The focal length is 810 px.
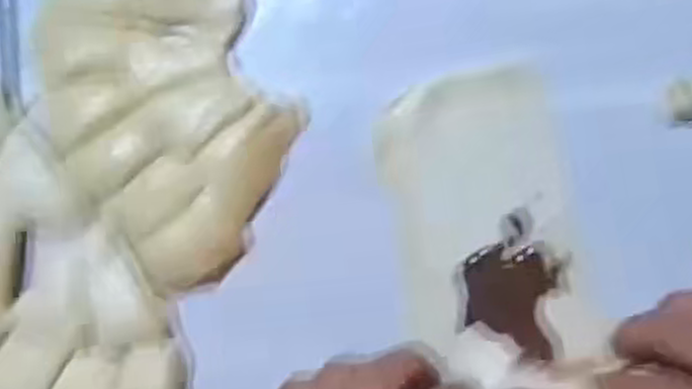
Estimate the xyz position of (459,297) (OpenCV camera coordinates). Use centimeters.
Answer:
(5.3, 4.8, 39.5)

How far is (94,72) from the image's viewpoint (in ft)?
1.272

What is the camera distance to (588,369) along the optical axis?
1.270 ft

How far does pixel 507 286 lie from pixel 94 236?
0.658 ft

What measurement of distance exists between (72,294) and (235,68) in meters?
0.138

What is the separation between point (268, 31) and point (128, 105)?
79mm

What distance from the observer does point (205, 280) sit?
1.301 ft

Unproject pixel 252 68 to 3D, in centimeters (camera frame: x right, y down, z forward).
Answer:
(-4.7, -6.3, 39.7)

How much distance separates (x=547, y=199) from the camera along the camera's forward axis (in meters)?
0.395

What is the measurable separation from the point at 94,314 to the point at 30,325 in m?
0.032

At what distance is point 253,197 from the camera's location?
39.9 centimetres

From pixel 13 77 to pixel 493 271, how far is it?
262 mm

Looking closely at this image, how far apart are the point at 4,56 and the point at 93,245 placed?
113mm

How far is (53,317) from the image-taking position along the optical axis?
39.1 centimetres

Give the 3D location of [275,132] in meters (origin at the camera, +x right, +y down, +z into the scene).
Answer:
(-0.035, -0.031, 0.397)

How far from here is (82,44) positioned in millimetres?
388

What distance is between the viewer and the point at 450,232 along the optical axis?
394 mm

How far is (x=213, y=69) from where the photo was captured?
393 millimetres
